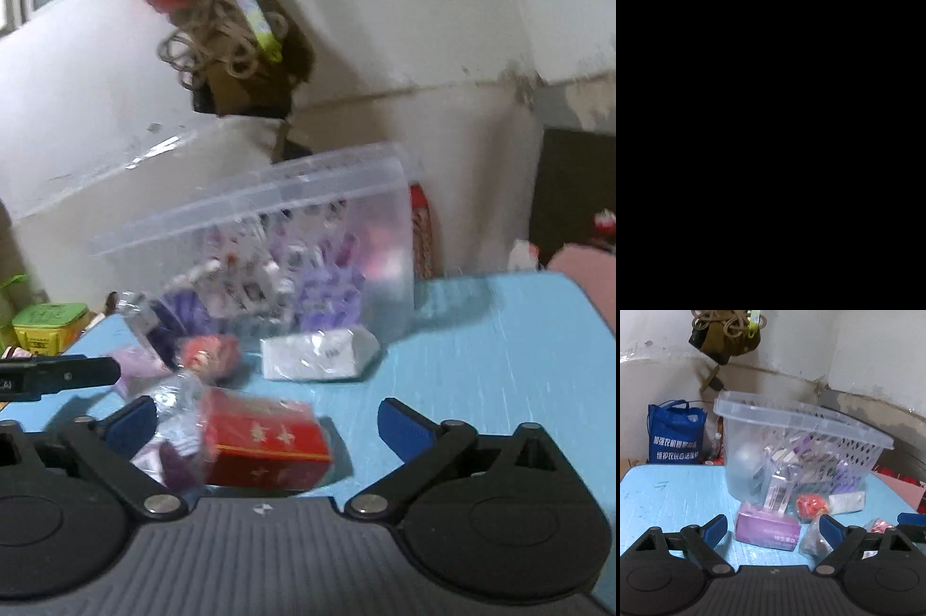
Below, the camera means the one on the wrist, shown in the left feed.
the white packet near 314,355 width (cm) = 3.3
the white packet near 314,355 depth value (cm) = 22.6
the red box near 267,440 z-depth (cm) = 12.5
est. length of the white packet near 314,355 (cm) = 8.3
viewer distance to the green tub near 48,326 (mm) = 951
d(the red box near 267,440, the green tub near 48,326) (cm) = 107.6
